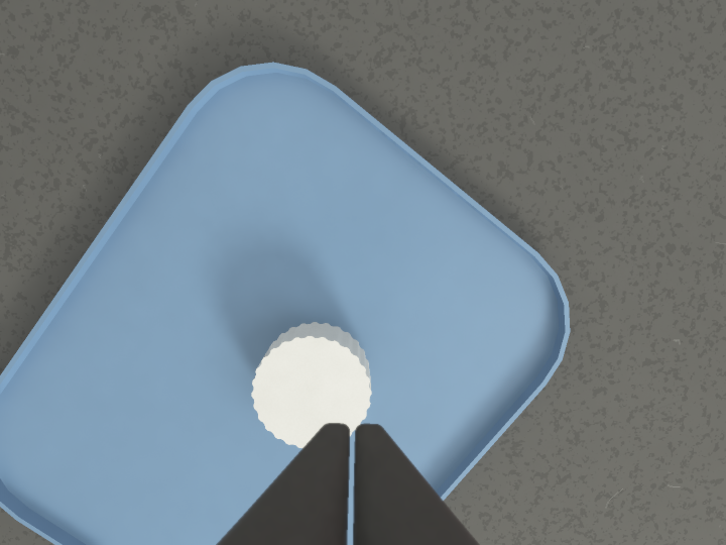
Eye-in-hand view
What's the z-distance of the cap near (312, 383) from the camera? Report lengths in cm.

20.9 centimeters.

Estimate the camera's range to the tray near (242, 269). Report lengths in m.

0.224 meters.

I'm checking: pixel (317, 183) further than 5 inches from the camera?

Yes.

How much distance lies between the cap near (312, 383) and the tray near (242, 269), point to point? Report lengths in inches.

2.6 inches.

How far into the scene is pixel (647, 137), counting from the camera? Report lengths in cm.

21.9 centimeters.

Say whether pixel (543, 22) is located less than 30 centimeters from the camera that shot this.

Yes.

